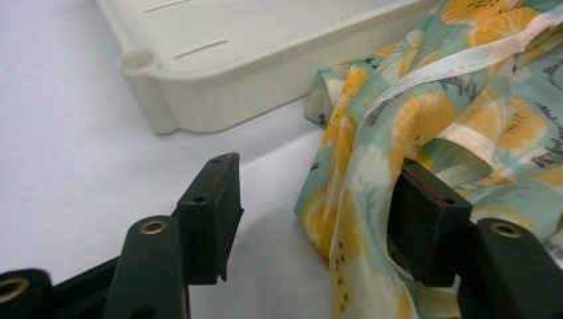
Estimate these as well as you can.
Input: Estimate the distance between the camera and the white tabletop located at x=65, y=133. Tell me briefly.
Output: 5.5 inches, roughly.
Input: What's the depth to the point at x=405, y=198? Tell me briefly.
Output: It's roughly 2.9 inches from the lens.
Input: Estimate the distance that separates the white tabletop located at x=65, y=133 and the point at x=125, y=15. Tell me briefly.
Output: Approximately 4.2 inches.
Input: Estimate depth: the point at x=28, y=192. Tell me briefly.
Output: I'd estimate 4.7 inches.
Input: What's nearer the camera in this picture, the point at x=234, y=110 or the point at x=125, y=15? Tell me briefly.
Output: The closer one is the point at x=234, y=110.
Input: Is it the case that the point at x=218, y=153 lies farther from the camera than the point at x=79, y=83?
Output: No
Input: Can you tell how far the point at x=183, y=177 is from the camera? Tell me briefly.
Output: It's 4.9 inches away.
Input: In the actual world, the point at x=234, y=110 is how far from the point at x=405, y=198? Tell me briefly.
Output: 3.4 inches or so.
